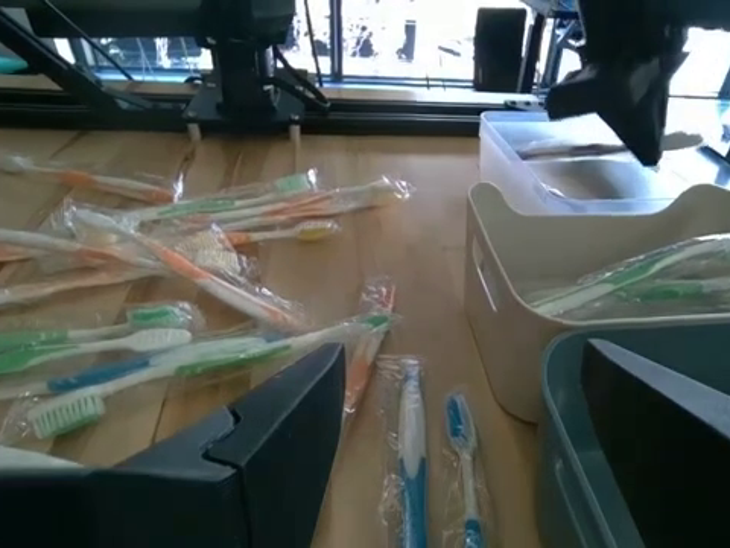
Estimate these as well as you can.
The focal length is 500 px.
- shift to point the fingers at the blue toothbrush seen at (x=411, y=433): left: 0.7 inches, down: 4.2 inches
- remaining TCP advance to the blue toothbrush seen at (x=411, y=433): 4.3 inches
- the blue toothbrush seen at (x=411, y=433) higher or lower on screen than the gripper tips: lower
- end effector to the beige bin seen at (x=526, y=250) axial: 9.4 inches
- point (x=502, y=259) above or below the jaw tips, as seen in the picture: above
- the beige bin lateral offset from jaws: right: 2.4 inches
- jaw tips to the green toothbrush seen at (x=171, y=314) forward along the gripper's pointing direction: 6.6 inches
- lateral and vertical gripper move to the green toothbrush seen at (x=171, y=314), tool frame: left: 6.4 inches, down: 2.7 inches
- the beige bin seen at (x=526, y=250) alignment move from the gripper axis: right: 2.4 inches, down: 2.0 inches
